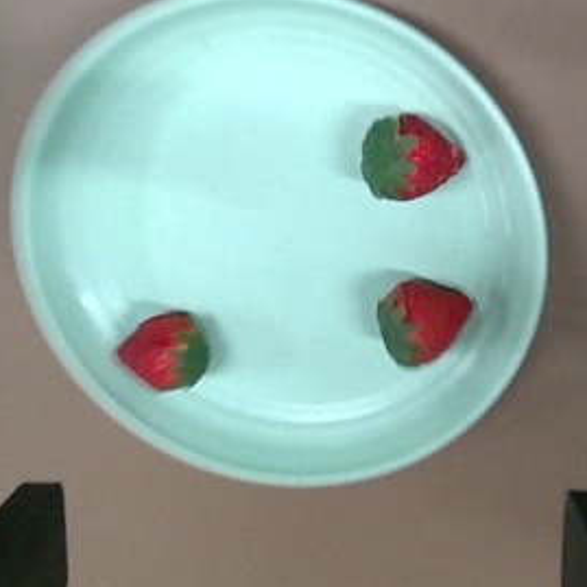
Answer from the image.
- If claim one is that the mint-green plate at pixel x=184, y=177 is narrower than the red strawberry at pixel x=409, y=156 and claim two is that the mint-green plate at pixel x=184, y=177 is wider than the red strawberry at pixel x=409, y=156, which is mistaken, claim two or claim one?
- claim one
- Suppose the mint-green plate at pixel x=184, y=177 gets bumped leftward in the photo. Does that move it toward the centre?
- no
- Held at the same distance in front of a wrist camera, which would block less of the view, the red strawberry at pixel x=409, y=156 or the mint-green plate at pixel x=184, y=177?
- the red strawberry
